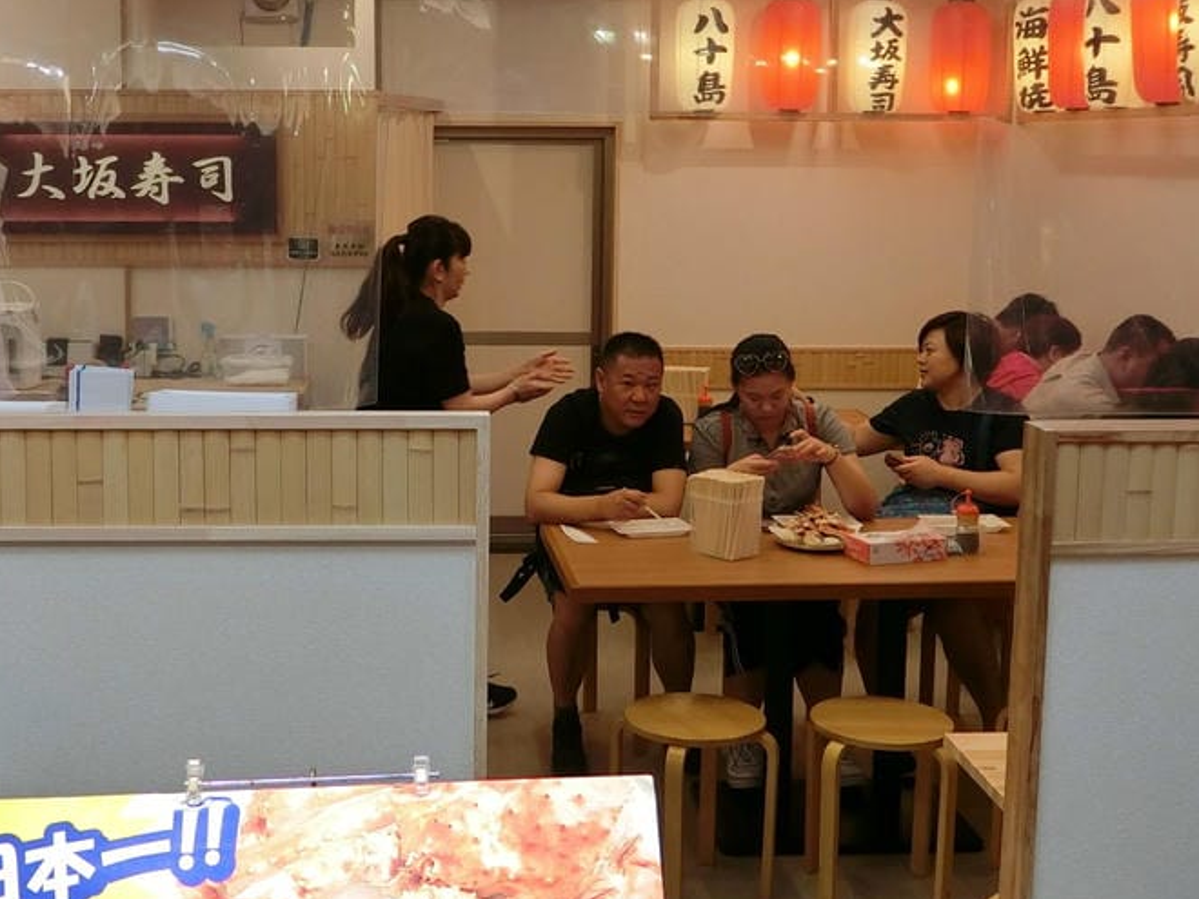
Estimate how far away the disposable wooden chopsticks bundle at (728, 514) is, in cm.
423.7
